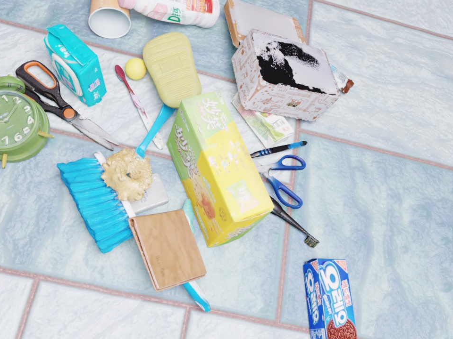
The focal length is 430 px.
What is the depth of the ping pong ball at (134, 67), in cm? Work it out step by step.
Opposite edges: (135, 57), (135, 80)
Physical size parallel to the image plane ~ 4.2 cm
Size in pixels = 80 - 57 = 23 px
Distance from the camera = focal length * physical size / size in pixels = 430 * 4.2 / 23 = 78.5 cm
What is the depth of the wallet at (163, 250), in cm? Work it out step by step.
Opposite edges: (155, 213), (181, 284)
Physical size parallel to the image plane ~ 11.4 cm
Size in pixels = sqrt((181 - 155)**2 + (284 - 213)**2) = 76 px
Distance from the camera = focal length * physical size / size in pixels = 430 * 11.4 / 76 = 64.5 cm
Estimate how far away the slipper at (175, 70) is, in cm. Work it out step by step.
Opposite edges: (151, 39), (178, 107)
Physical size parallel to the image plane ~ 13.5 cm
Size in pixels = sqrt((178 - 151)**2 + (107 - 39)**2) = 73 px
Distance from the camera = focal length * physical size / size in pixels = 430 * 13.5 / 73 = 79.5 cm
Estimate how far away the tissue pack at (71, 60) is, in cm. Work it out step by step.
Opposite edges: (46, 36), (104, 94)
Physical size parallel to the image plane ~ 14.1 cm
Size in pixels = sqrt((104 - 46)**2 + (94 - 36)**2) = 82 px
Distance from the camera = focal length * physical size / size in pixels = 430 * 14.1 / 82 = 73.9 cm
